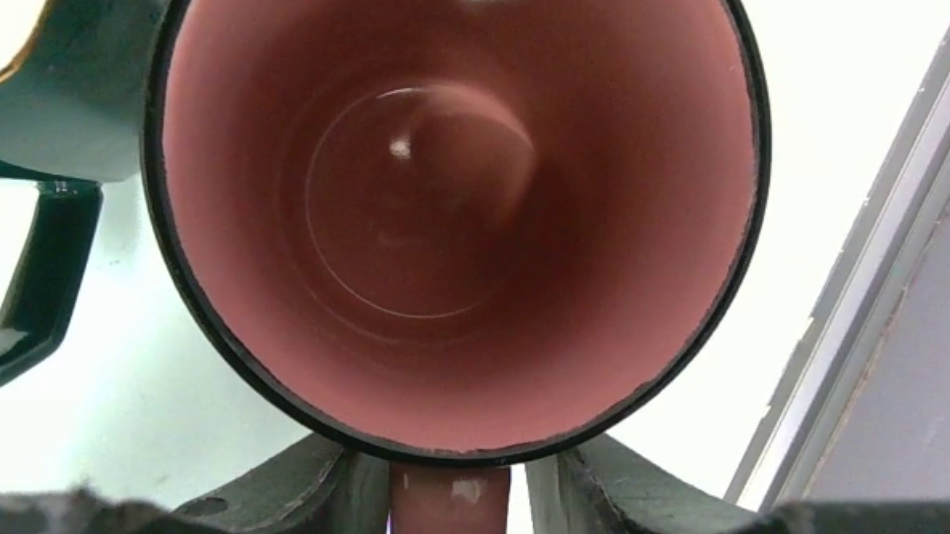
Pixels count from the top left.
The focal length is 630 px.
> Quick one, camera's view: which side of the mug handle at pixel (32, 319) is closer to the gripper, right or left?
[A] right
[B] left
[A]
> To help a person at the camera spot the mug handle, should I tell them it's right or left of the pink mug?
[A] left
[B] right
[A]
